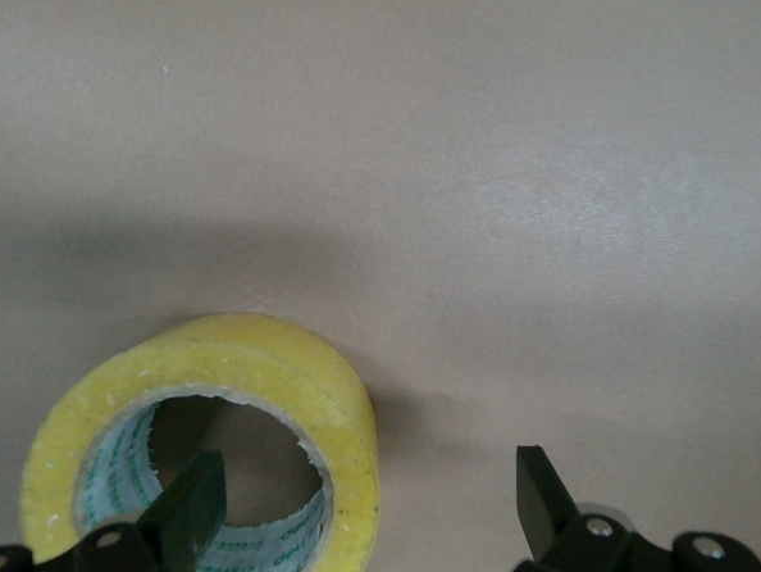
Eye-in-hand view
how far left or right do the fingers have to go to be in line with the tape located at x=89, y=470 left 3.5in
